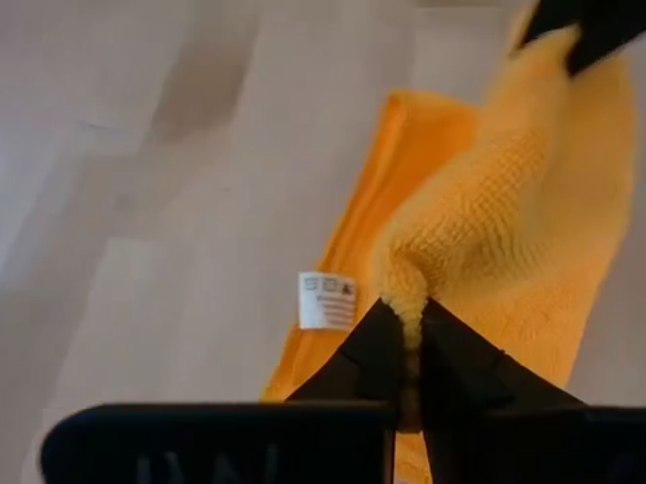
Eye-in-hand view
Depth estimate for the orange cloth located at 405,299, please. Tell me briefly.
9.7 cm, roughly.

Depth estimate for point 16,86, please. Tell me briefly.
28.6 cm, roughly.

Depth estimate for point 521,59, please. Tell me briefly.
12.0 cm, roughly.

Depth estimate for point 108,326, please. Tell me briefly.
20.3 cm, roughly.

